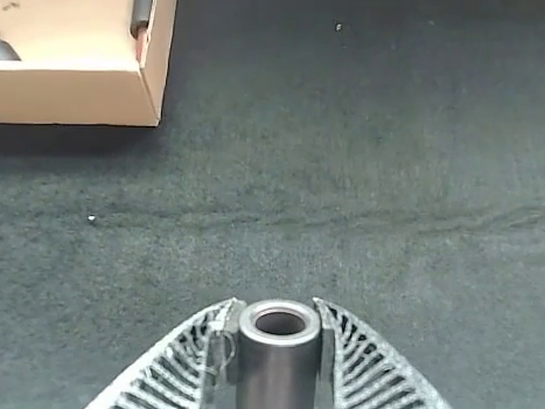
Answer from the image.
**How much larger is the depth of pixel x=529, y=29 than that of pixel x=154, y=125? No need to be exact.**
4 cm

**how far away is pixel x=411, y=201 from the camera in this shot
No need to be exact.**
27 cm

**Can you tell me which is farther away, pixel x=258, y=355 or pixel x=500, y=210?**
pixel x=500, y=210

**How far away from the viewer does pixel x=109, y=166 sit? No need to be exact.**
28 cm

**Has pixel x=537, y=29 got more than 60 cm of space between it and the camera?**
no

